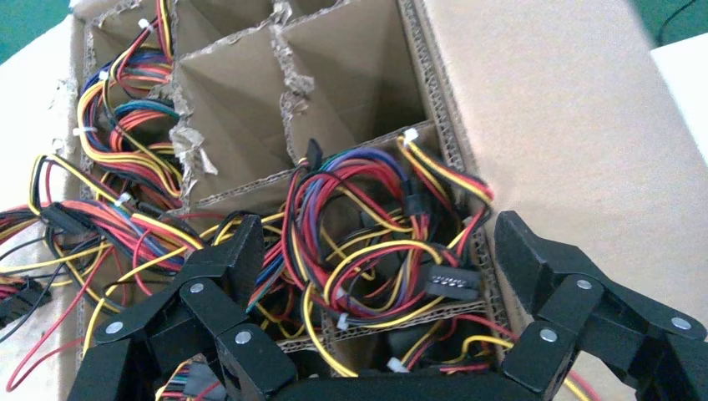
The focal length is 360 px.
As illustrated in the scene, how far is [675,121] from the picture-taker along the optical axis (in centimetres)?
17.4

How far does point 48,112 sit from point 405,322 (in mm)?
301

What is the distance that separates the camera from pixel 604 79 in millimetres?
181

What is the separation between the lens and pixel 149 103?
24.7 centimetres

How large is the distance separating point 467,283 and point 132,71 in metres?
0.254

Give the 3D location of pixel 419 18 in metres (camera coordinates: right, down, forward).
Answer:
(0.035, -0.101, 0.197)

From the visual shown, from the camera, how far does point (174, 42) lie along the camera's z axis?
10.00 inches

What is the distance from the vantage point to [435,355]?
0.184 metres

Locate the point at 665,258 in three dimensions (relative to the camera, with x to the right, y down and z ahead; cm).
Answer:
(13.5, 2.3, 15.6)

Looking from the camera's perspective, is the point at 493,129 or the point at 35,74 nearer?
the point at 493,129

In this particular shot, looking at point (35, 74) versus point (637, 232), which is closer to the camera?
point (637, 232)

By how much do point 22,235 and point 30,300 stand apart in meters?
0.045

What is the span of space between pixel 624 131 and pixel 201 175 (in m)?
0.242

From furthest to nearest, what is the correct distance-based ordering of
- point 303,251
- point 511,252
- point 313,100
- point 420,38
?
1. point 313,100
2. point 420,38
3. point 303,251
4. point 511,252

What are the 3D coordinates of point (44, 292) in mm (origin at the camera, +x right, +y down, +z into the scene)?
(-182, 52, 211)

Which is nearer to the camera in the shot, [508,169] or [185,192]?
[508,169]

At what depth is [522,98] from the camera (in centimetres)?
17.8

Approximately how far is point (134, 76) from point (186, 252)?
133mm

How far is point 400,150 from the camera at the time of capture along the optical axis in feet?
0.612

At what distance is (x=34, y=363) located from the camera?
8.33 inches

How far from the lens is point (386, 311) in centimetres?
18.4

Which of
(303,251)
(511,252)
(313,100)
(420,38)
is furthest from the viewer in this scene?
(313,100)

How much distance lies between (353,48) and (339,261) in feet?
0.508
